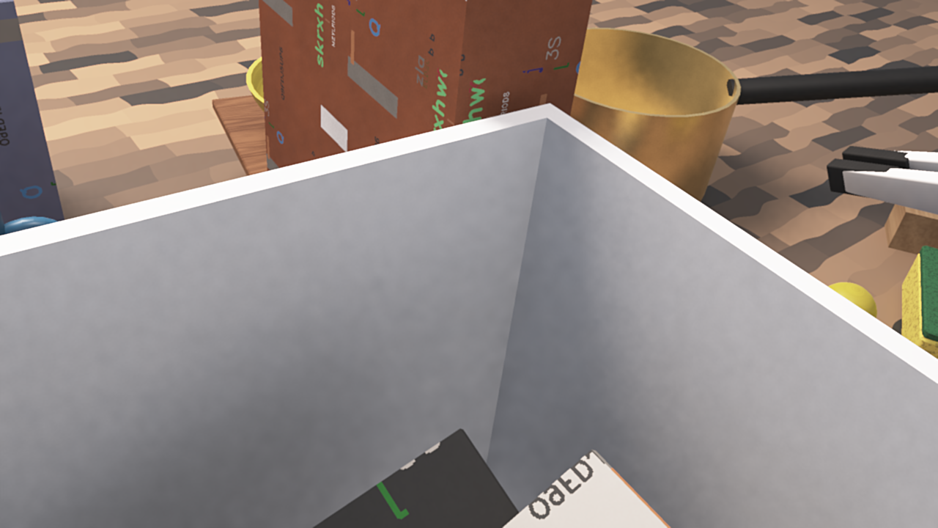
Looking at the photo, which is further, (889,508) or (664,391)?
(664,391)

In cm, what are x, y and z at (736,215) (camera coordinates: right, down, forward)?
(22.3, -4.0, 69.2)

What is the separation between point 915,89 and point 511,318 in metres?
0.48

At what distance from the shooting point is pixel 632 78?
767mm

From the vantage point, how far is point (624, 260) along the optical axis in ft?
0.98

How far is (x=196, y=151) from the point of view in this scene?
687 millimetres

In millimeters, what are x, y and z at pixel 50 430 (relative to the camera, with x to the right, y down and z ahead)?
(-130, 52, 258)

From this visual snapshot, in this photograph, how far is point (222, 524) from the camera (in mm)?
333

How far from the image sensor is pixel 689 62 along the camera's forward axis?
0.73 meters

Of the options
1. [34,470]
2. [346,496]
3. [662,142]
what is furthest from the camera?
[662,142]

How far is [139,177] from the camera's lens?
64.7 cm

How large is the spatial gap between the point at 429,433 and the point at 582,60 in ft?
1.53

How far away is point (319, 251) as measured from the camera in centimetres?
28.3

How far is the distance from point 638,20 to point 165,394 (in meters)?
0.90

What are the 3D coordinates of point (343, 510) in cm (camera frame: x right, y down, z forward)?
(-3.8, 7.4, 25.0)

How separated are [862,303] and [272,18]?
1.352 feet

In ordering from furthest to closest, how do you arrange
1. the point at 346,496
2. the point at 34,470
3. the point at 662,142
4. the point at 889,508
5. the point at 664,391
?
the point at 662,142, the point at 346,496, the point at 664,391, the point at 34,470, the point at 889,508

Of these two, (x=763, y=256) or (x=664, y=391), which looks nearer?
(x=763, y=256)

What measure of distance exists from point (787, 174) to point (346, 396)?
56.0 centimetres

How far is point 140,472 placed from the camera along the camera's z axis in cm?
29.0

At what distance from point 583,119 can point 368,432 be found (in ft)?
1.16

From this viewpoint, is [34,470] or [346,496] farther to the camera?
[346,496]

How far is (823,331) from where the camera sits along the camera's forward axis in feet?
0.78
